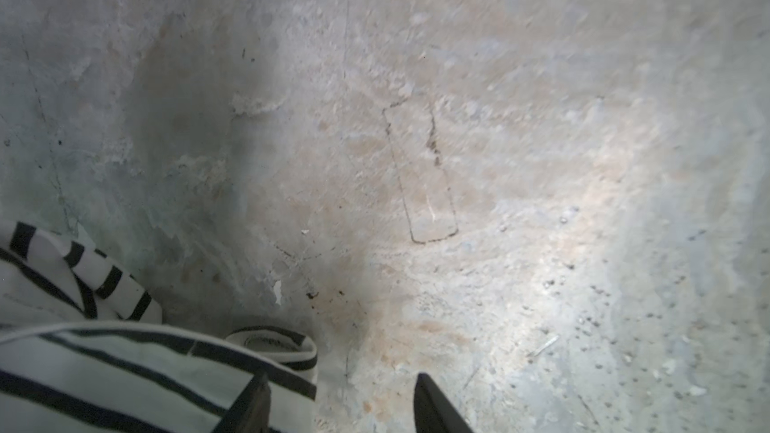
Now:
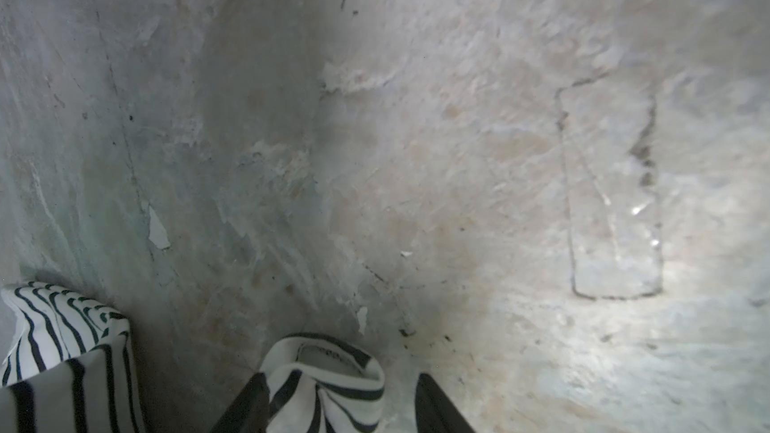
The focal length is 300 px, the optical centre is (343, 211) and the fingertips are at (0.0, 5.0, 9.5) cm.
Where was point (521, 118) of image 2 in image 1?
[365, 128]
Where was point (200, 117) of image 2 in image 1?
[130, 139]
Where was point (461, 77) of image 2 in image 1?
[326, 103]
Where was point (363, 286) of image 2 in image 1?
[276, 263]
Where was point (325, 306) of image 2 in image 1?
[247, 286]
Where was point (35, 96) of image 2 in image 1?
out of view
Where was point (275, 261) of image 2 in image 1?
[202, 255]
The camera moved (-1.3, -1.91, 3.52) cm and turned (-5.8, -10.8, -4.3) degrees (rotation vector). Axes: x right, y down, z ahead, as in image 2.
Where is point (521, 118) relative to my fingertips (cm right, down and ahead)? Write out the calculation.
In image 1: (365, 128)
Lens distortion: small
With the camera's turn undone = (365, 128) rotated by (5.8, 10.8, 4.3) degrees = (433, 95)
Shift in x = 433 − 521 = -88 px
Pixels from centre = 433 − 343 = 90 px
Depth = (focal length × move right − pixels from centre × move ahead) ÷ shift = (300 × (-1.3) − 90 × 3.52) ÷ (-88) = (-390 − 316.8) ÷ (-88) = -706.8 ÷ (-88) = 8.0 cm
Right of the camera ≈ 4.8 cm
Down from the camera ≈ -2.3 cm
From the fingertips = (right, down, depth) − fingertips = (4.8, -2.3, 8.0) − (0.0, 5.0, 9.5) = (4.8, -7.3, -1.5) cm
If I closed now, would that point be between the fingertips? no
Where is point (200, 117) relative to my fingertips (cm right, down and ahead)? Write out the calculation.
In image 1: (130, 139)
Lens distortion: small, but non-square pixels can throw off triangulation
Depth by eye ≈ 12.5 cm
Right of the camera ≈ -5.9 cm
Down from the camera ≈ -3.7 cm
From the fingertips = (right, down, depth) − fingertips = (-5.9, -3.7, 12.5) − (0.0, 5.0, 9.5) = (-5.9, -8.7, 3.0) cm
If I closed now, would that point be between the fingertips? no
